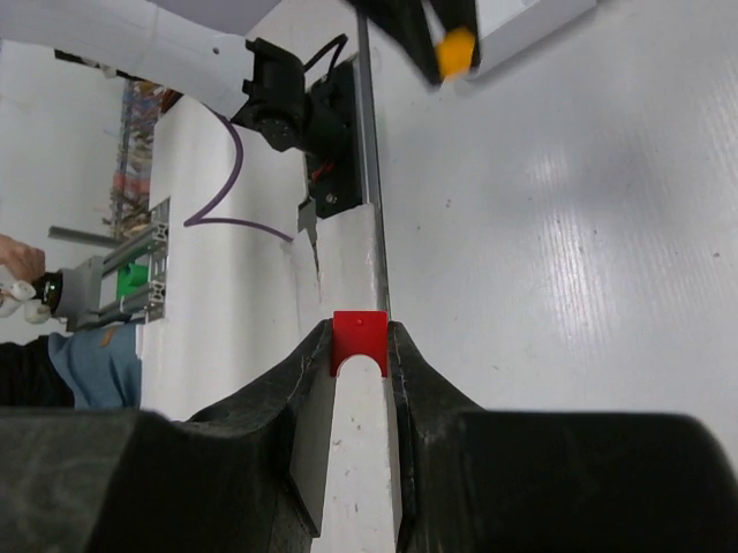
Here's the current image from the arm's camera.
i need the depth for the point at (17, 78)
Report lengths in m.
1.982
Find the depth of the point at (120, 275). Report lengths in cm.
95.8
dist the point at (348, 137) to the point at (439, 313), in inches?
9.7
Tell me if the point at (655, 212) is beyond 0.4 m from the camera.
no
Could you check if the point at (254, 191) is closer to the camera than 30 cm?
no
